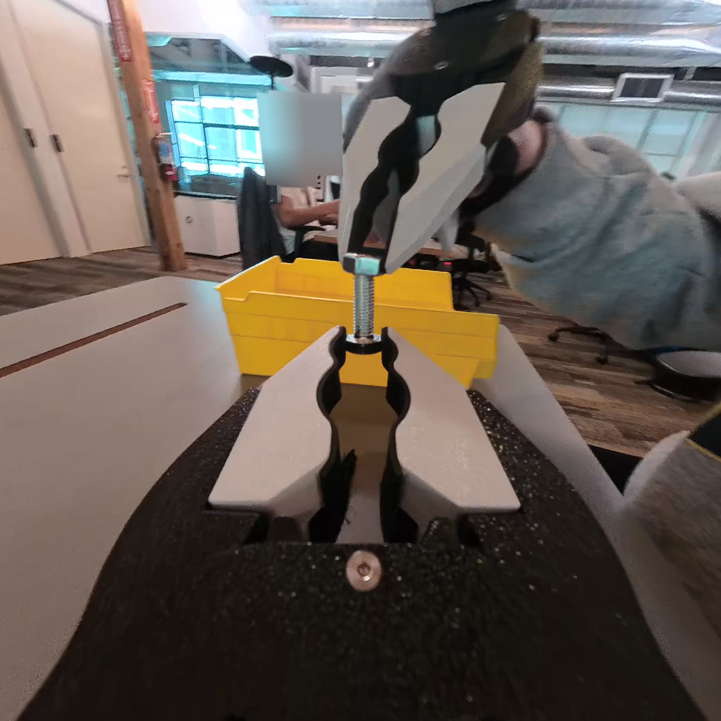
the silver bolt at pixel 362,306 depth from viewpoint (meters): 0.13
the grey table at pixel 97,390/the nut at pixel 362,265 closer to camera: nut
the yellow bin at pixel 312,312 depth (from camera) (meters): 0.30
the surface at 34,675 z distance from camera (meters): 0.13
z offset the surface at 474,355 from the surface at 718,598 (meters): 0.14
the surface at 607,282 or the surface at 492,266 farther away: surface at 492,266
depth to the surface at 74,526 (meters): 0.18
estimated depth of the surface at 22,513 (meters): 0.19
